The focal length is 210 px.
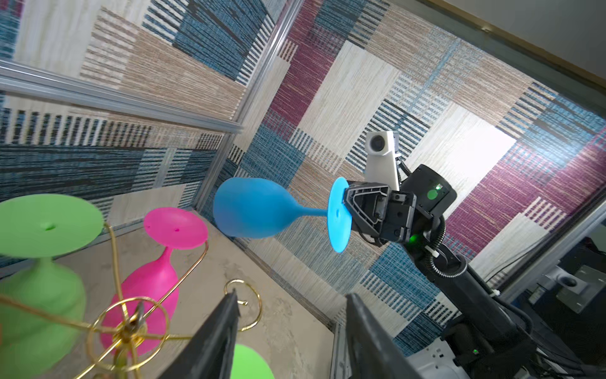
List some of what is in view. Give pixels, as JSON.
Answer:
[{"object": "sky-blue wine glass", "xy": [252, 212]}]

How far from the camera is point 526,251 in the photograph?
0.62 m

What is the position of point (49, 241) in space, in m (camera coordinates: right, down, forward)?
(-0.205, 0.046, 0.179)

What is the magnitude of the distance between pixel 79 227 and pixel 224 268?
57.5cm

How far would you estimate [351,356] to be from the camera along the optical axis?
0.09 meters

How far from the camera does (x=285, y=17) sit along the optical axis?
0.72 m

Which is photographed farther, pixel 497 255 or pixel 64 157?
pixel 497 255

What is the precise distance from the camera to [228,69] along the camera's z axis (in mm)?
651

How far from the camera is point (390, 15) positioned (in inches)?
25.12

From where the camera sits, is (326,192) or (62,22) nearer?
(62,22)

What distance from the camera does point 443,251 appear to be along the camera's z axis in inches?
13.87

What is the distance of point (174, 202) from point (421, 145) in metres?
0.89

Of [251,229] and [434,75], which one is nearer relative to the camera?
[251,229]

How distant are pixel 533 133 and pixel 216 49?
0.89 m

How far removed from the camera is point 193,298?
58.0cm

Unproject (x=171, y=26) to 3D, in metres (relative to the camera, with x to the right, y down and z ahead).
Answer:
(-0.249, -0.306, 0.442)

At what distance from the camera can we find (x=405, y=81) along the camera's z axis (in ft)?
2.12

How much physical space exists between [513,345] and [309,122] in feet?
2.26
